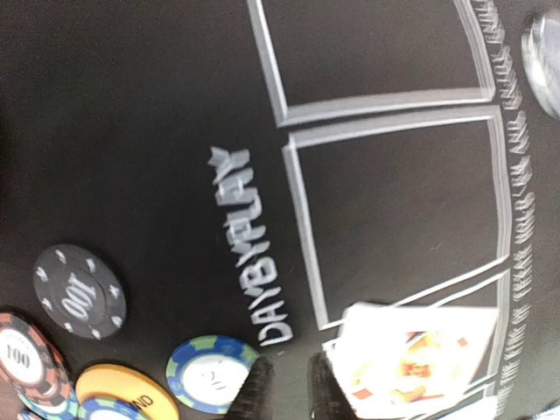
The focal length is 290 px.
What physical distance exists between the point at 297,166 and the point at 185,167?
3.6 cm

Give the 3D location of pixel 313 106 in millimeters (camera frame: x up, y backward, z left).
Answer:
(36, -90, -8)

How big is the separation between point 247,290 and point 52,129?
0.289 ft

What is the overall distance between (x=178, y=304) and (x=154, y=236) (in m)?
0.025

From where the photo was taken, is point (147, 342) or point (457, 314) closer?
point (147, 342)

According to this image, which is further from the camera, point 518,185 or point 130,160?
point 518,185

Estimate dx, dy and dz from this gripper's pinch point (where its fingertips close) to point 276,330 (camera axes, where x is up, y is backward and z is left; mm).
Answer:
(12, -9, 5)

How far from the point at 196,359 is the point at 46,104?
0.350 feet

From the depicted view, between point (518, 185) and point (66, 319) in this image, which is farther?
point (518, 185)

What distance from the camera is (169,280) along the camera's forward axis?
0.092 m

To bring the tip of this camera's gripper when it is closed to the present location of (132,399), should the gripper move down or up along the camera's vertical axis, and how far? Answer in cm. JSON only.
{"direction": "down", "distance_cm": 2.3}

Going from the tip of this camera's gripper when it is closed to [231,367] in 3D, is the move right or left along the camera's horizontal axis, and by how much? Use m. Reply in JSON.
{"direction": "left", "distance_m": 0.023}

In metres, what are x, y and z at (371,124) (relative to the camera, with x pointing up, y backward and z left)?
(0.032, -0.095, -0.028)

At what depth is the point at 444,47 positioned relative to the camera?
9.5 centimetres

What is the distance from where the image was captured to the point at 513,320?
12.6cm

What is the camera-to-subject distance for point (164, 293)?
0.304 ft

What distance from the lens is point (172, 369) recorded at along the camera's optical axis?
9.7 centimetres

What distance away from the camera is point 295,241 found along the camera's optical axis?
0.321ft

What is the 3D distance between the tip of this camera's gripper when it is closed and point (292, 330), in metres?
0.015

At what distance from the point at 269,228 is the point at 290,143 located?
0.028m

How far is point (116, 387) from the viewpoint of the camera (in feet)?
0.306

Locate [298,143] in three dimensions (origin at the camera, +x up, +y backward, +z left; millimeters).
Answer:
(24, -92, -3)

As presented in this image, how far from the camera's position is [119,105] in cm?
7.8

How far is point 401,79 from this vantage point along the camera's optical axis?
9.4 cm

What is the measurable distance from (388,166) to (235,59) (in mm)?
63
